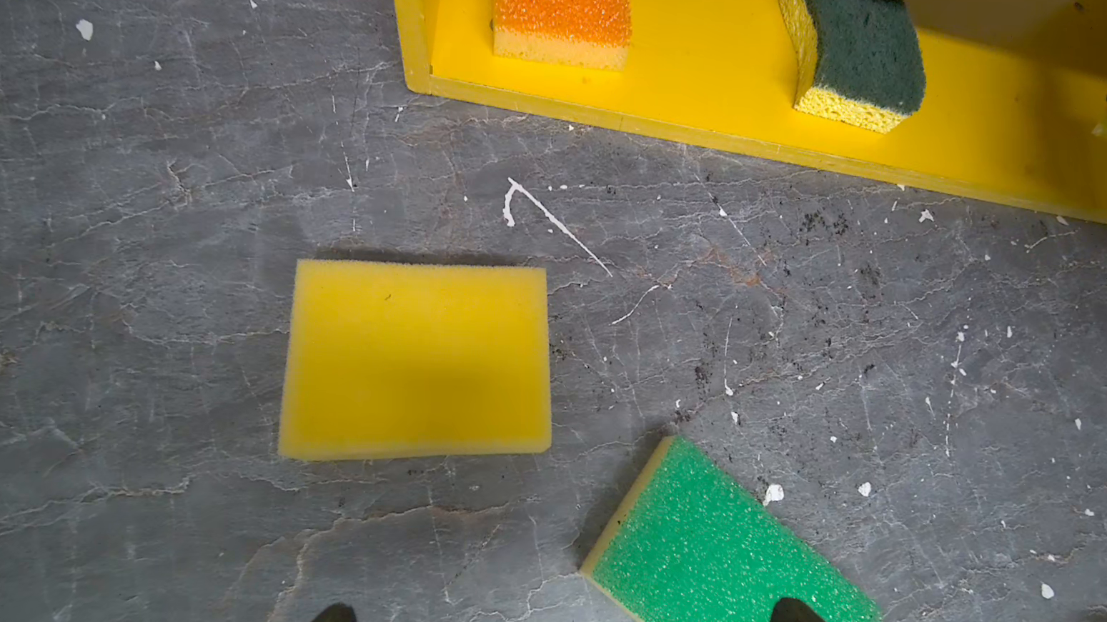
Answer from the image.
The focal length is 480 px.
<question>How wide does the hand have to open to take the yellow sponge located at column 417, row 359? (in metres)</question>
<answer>0.097 metres wide.</answer>
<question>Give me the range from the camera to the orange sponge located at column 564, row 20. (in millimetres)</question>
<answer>Around 237 millimetres.</answer>
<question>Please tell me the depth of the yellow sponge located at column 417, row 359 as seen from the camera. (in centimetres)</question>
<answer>That's 18.5 centimetres.</answer>
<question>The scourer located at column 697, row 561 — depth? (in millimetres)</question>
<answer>About 199 millimetres from the camera.</answer>
